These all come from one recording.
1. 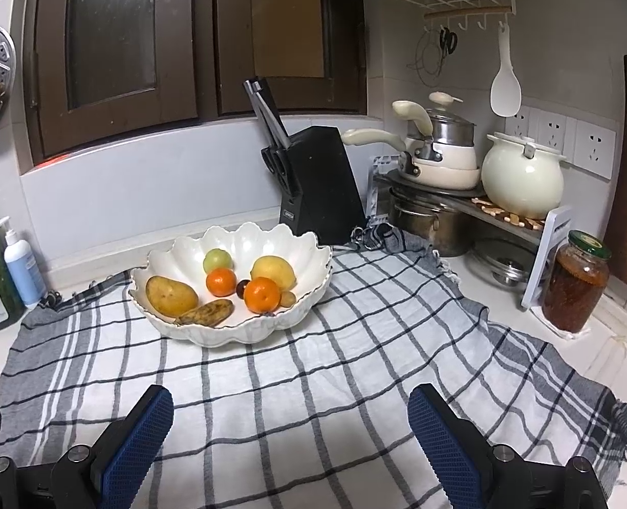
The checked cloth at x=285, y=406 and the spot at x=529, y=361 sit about 0.303 m from each other.
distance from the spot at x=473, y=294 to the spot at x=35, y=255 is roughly 0.828 m
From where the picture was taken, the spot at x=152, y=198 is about 0.543 m away.
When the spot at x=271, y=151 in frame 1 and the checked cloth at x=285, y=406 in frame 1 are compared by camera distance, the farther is the spot at x=271, y=151 in frame 1.
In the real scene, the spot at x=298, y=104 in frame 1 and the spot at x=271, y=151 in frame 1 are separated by 0.223 m, point to point.
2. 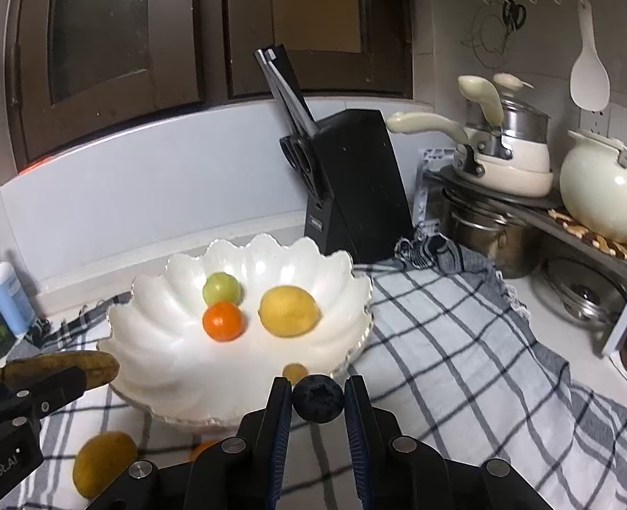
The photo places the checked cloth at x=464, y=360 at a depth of 0.293 m.
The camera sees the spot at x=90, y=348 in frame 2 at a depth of 0.335 m.
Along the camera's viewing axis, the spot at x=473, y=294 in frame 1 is 0.480 m out.
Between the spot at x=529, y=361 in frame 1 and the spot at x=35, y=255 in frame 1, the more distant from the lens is the spot at x=35, y=255 in frame 1.
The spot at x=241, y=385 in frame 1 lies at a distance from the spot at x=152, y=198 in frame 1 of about 0.412 m.
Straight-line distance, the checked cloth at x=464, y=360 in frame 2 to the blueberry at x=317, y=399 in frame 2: 0.251 m.
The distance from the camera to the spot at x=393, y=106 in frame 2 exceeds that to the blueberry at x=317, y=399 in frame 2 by 0.400 m.
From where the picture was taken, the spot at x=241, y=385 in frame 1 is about 0.310 m away.
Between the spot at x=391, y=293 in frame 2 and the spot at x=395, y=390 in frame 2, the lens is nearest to the spot at x=395, y=390 in frame 2.
